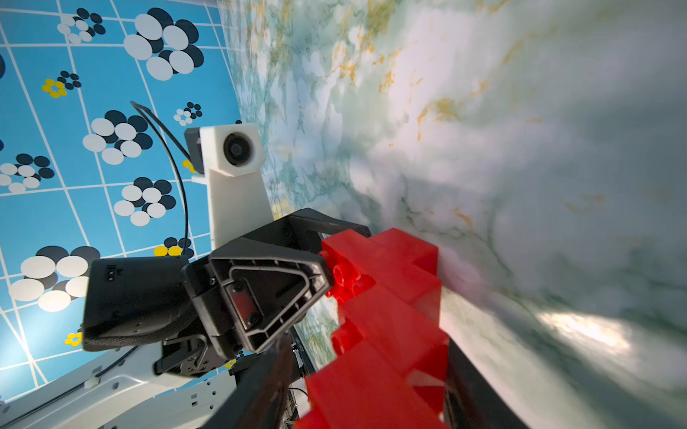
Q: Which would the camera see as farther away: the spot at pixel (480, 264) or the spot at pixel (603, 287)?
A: spot at pixel (480, 264)
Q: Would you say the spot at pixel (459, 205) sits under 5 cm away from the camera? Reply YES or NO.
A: NO.
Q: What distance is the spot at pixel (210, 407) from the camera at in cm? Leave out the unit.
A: 39.5
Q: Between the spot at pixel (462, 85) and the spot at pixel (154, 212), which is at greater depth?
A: spot at pixel (154, 212)
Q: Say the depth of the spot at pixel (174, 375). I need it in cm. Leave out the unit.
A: 23.5
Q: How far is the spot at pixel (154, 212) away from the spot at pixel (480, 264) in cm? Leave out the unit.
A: 72.9
